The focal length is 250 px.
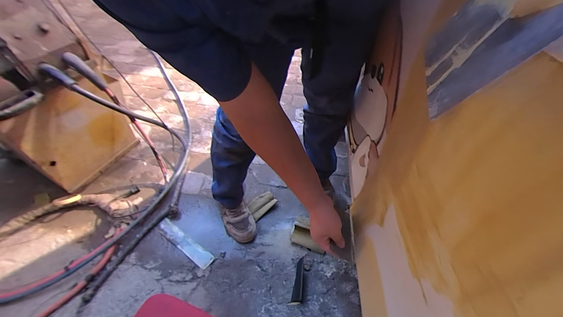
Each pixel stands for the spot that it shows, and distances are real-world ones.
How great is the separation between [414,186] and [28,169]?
1.932 meters

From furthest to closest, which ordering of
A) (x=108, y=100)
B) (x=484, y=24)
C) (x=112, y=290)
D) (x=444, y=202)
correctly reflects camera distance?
(x=108, y=100) → (x=112, y=290) → (x=444, y=202) → (x=484, y=24)

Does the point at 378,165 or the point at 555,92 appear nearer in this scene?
the point at 555,92

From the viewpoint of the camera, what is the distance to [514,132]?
187 millimetres

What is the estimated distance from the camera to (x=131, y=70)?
5.924 feet

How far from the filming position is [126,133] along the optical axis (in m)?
1.274

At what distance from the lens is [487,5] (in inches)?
4.82

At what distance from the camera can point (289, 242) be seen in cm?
96.7

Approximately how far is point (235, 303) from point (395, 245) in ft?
1.994

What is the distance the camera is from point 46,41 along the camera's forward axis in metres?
0.834

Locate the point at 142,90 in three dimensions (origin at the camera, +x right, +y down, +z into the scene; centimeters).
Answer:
(-92.4, -44.9, 166.3)

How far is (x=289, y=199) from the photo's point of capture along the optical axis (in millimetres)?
1102

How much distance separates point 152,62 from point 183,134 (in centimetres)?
87.2

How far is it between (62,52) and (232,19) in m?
0.928

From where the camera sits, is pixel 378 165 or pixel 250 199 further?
pixel 250 199

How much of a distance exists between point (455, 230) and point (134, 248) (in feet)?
3.356

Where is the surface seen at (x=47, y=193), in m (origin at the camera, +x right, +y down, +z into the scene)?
(-1.157, 0.172, 1.239)

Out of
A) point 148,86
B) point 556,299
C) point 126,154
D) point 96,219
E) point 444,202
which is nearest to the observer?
point 556,299

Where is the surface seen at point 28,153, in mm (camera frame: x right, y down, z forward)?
(-964, -18, 955)

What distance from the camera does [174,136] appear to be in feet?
4.294

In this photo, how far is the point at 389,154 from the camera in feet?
1.511

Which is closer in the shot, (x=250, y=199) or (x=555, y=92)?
(x=555, y=92)

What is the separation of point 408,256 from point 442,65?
1.001ft
